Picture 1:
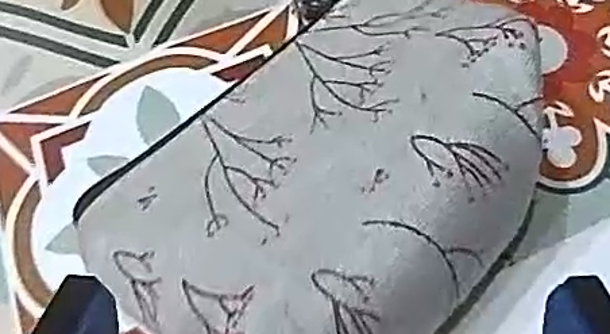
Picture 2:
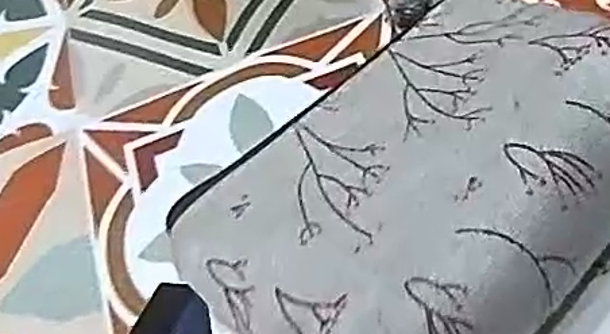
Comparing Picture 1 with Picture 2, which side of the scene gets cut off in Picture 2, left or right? right
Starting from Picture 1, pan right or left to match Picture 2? left
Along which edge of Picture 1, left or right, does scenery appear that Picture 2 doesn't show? right
